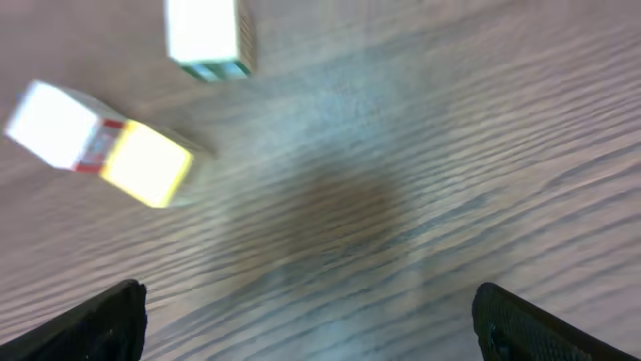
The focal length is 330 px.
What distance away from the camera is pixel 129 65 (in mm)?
175

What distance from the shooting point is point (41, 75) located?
0.588ft

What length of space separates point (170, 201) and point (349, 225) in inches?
3.41

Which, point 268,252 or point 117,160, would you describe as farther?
point 268,252

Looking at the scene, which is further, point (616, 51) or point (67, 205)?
point (67, 205)

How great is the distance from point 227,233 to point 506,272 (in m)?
0.143

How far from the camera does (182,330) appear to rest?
174 mm

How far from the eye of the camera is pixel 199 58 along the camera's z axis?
0.142m

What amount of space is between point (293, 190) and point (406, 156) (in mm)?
59

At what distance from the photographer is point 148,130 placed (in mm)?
143

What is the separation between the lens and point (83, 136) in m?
0.147

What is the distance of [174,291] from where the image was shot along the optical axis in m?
0.174

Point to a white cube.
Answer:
(205, 36)

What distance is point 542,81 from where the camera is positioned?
15.8 cm

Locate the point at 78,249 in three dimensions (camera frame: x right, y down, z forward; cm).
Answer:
(-13.3, 3.9, 17.9)

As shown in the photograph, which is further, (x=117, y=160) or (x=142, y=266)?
(x=142, y=266)

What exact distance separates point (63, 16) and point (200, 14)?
10.0cm

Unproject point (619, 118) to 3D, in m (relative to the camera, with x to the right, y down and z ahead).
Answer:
(0.145, -0.029, 0.155)
